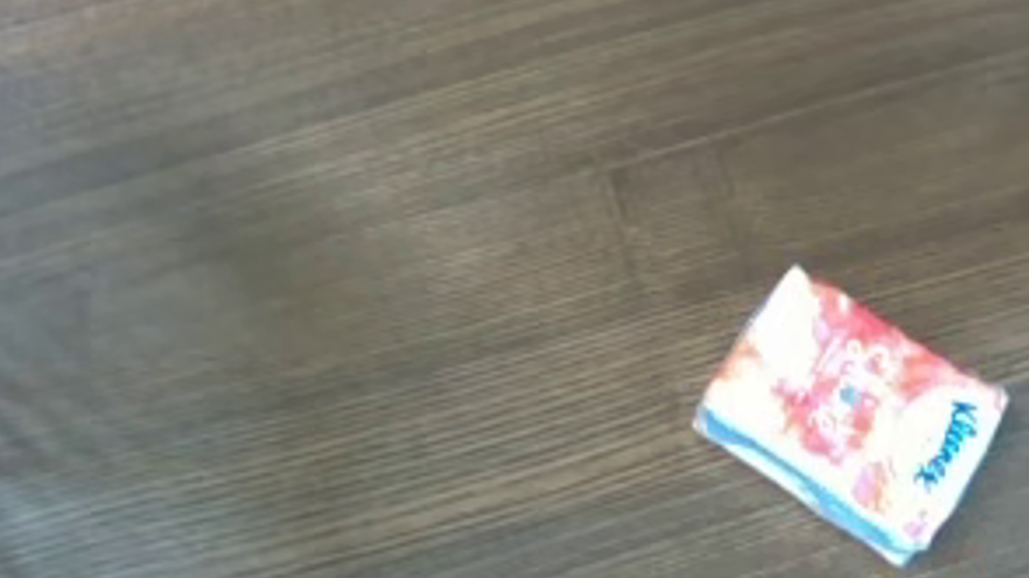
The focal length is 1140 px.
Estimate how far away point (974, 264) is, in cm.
36.3
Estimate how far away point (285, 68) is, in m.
0.372
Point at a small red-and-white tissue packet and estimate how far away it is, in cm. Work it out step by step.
Location: (848, 411)
Edge pixels: (735, 341), (969, 489)
Span in the image = sqrt((969 - 735)^2 + (489 - 341)^2) = 277 px
True span ≈ 7.6 cm
Distance = focal length * true span / span in the image = 1140 * 7.6 / 277 = 31.3 cm
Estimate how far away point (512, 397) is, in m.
0.338
